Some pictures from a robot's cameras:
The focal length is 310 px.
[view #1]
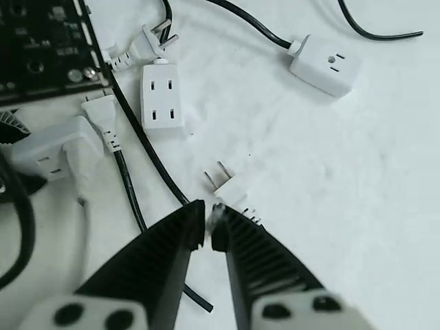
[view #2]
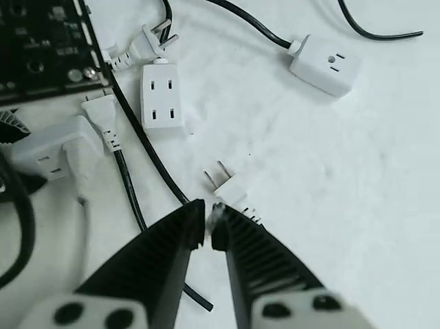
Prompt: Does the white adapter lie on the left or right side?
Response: Left.

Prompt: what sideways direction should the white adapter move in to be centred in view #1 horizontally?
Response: Right.

